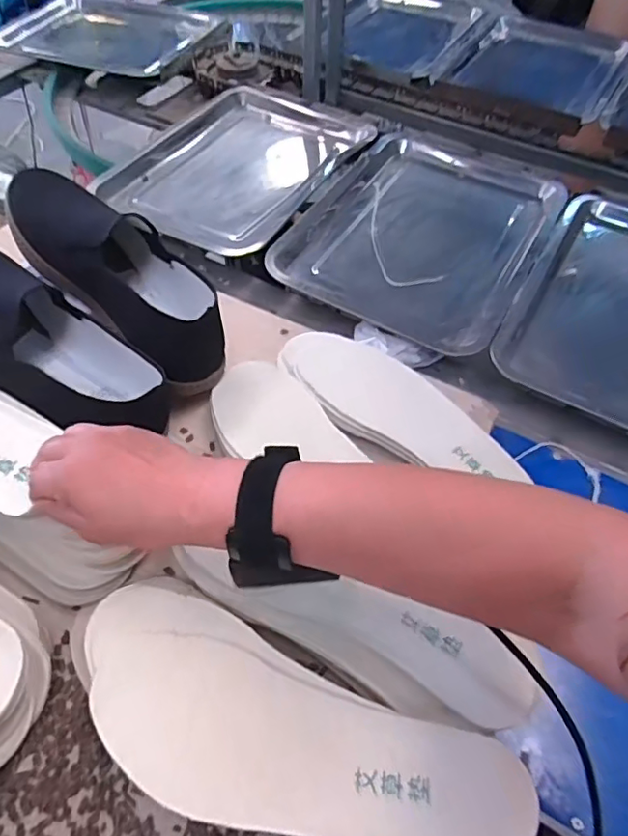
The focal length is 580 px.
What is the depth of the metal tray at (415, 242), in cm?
71.5
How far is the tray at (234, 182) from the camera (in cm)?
80.5
